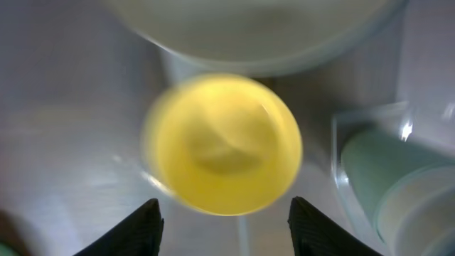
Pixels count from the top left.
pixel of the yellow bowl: 224,142
